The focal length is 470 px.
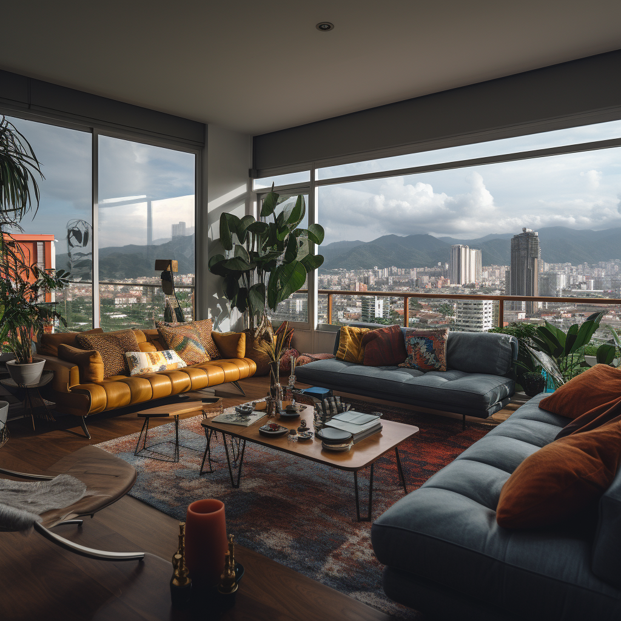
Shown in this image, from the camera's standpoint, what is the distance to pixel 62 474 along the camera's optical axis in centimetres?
187

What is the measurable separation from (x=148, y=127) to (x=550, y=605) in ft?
18.7

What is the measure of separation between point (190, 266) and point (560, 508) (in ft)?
17.7

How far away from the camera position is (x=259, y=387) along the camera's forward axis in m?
5.32

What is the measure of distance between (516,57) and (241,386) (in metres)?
4.20

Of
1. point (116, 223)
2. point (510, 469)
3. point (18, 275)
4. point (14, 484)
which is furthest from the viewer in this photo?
point (116, 223)

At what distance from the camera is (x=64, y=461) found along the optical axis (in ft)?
7.09

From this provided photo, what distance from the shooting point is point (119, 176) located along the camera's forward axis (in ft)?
17.5

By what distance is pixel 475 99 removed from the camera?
4.70m

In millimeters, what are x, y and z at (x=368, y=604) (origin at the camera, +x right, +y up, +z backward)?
(219, -1113, -1776)

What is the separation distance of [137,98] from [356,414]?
429 cm

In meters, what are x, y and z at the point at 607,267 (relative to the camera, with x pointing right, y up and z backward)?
(2.87, 0.41, -4.54)

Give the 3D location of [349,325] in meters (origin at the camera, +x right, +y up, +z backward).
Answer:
(0.43, -0.16, -5.13)

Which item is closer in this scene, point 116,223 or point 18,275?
point 18,275

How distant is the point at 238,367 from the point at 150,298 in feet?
5.21

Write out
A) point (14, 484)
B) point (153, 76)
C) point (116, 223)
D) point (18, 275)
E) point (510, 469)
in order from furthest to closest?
point (116, 223), point (153, 76), point (18, 275), point (510, 469), point (14, 484)

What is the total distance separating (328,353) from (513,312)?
227cm

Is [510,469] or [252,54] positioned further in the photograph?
[252,54]

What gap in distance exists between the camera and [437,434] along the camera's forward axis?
3742mm

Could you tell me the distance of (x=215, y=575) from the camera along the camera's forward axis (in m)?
1.32

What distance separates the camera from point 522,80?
4414mm

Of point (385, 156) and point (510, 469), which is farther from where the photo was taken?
point (385, 156)

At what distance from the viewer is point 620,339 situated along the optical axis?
4172 millimetres
